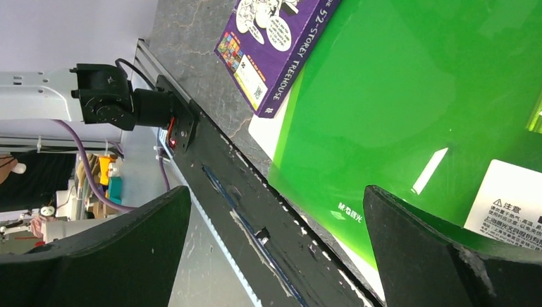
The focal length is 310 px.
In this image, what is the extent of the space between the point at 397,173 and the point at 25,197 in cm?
151.0

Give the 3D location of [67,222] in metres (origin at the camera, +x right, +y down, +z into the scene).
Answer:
(-0.498, 0.169, 0.753)

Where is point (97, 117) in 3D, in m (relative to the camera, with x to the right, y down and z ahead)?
(-0.255, -0.053, 0.454)

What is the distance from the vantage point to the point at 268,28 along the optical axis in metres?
0.304

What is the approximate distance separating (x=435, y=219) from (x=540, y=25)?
12.2 cm

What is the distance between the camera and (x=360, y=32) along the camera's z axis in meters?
0.240

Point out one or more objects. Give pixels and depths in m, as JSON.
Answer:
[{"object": "folder", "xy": [420, 92], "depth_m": 0.192}]

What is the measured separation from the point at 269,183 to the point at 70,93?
311 mm

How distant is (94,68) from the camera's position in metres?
0.454

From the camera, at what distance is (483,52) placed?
162 millimetres

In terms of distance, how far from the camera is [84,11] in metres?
0.661

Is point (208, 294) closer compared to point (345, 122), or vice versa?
point (345, 122)

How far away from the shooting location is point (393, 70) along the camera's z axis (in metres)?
0.211

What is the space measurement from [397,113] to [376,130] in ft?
0.066

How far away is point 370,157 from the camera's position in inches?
8.70

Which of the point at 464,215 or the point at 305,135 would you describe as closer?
the point at 464,215

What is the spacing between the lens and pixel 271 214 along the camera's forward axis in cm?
33.5

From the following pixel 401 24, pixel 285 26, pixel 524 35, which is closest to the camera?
pixel 524 35
